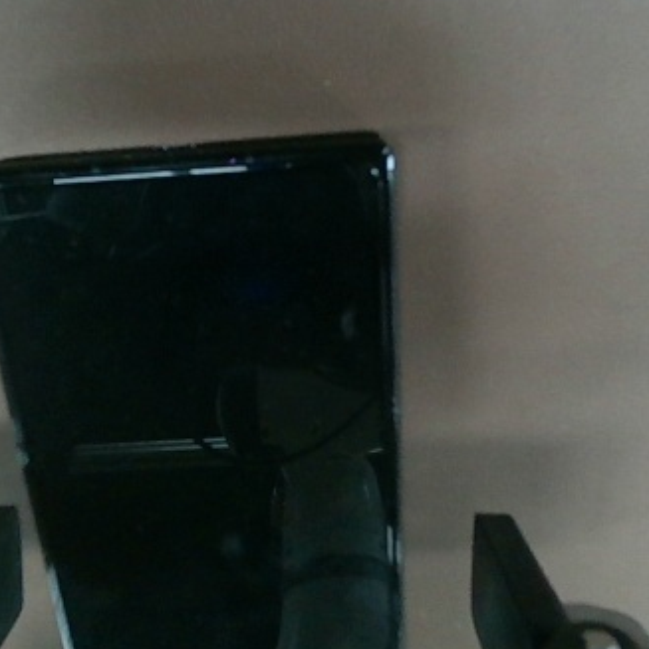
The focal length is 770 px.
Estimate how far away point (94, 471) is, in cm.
14.2
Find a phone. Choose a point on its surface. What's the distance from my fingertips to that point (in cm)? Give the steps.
Where the fingertips would meet: pixel (254, 530), depth ≈ 16.4 cm
Phone: pixel (191, 296), depth ≈ 12.9 cm
Ahead = object depth - fingertip depth = 12.9 - 16.4 = -3.5 cm
Right of the fingertips ≈ -0.8 cm
Down from the fingertips ≈ -5.2 cm
Distance = √(ahead² + right² + down²) = √((-3.5)² + (-0.8)² + (-5.2)²) = 6.3 cm
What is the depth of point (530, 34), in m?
0.129
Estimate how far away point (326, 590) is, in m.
0.150
